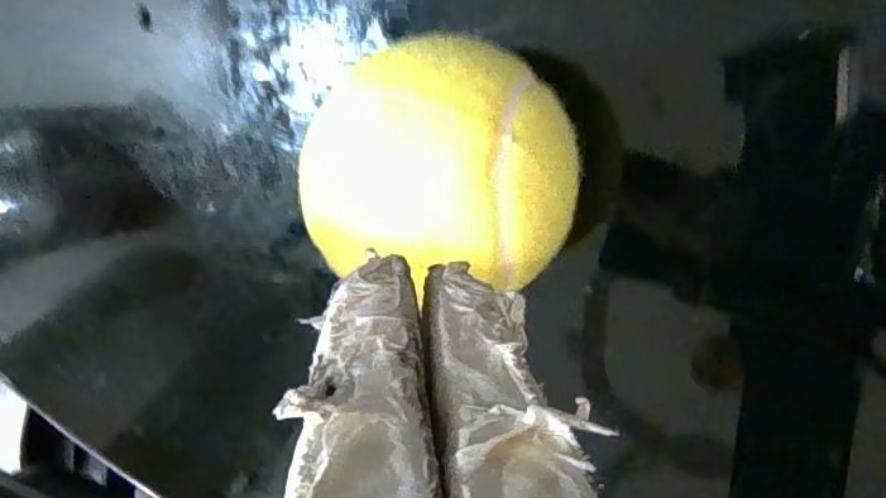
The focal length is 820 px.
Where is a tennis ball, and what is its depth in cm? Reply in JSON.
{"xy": [440, 148], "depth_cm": 17.7}
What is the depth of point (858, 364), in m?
0.20
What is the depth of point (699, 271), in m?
0.21
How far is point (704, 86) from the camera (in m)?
0.20
